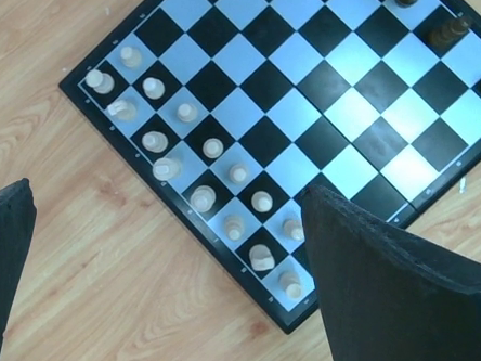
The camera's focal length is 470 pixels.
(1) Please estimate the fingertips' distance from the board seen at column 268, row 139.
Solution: 244 mm
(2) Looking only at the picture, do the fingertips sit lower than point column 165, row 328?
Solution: no
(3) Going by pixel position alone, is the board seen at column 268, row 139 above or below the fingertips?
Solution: above
